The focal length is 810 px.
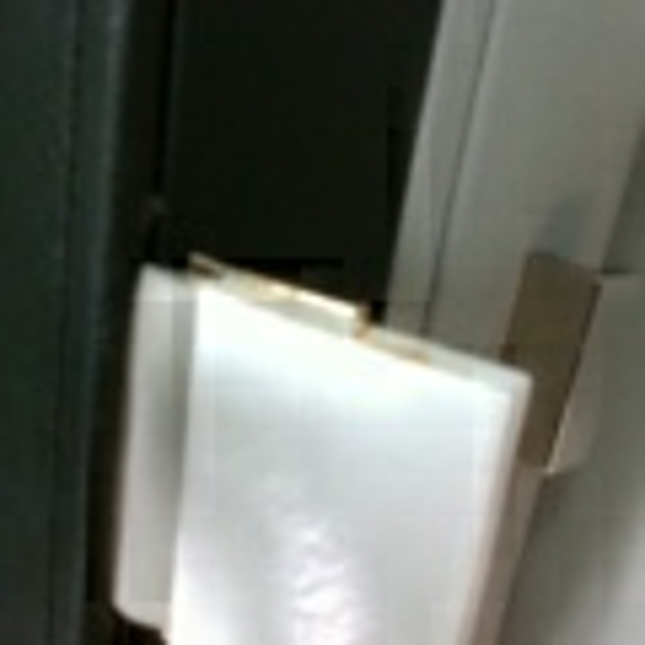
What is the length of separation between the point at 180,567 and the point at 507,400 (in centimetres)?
4.1

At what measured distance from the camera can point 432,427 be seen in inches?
2.56

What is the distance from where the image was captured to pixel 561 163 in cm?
13.5

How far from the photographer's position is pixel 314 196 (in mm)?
97

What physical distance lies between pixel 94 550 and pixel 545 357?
80mm

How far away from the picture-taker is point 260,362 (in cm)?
7.2

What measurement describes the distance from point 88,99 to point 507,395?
0.158ft

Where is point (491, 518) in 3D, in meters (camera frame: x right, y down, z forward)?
(0.012, 0.014, 0.066)

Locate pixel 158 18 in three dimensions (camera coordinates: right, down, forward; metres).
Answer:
(-0.017, -0.030, 0.076)

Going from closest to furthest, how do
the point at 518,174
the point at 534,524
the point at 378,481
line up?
the point at 378,481
the point at 518,174
the point at 534,524

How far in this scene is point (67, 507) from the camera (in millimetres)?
91

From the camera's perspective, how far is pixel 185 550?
0.272 ft

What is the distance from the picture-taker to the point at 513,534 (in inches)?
7.20

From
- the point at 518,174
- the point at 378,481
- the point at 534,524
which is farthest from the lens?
the point at 534,524

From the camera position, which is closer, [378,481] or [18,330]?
[378,481]

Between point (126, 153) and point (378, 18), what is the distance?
36mm

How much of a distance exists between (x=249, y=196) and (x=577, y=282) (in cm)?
6.4

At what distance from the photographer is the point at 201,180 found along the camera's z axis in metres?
0.085

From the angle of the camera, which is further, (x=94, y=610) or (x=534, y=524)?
(x=534, y=524)

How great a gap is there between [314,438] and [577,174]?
8.9 centimetres

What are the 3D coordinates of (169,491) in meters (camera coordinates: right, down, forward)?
(-0.019, 0.015, 0.087)

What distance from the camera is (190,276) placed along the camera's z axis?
8.1cm

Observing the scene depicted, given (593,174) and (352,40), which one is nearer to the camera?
(352,40)
